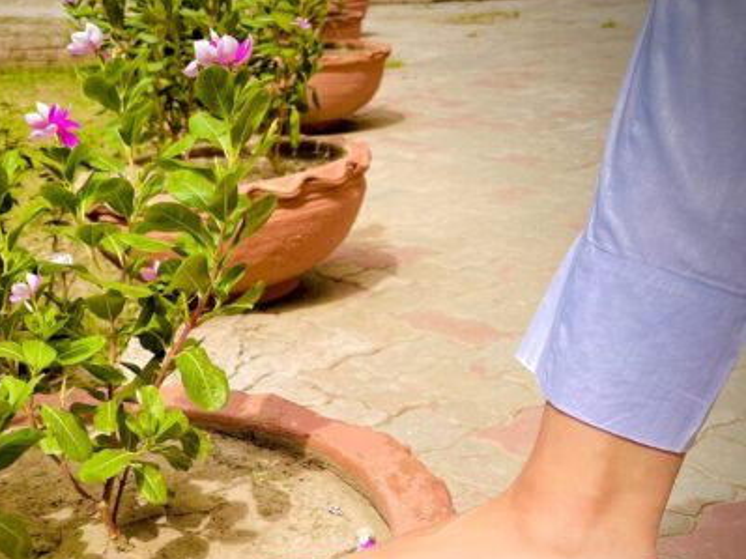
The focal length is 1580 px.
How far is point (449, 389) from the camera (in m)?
1.658
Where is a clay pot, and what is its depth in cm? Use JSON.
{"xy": [305, 217], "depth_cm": 182.0}
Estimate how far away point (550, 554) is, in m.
0.884
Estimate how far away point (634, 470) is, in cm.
86.0
